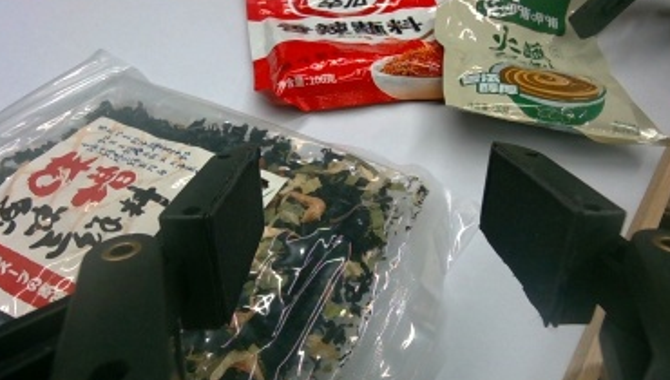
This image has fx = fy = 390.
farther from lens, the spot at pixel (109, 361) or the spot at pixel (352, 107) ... spot at pixel (352, 107)
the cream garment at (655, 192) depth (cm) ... not in frame
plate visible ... no
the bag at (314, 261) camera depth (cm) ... 15.9
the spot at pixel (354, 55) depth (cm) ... 25.2
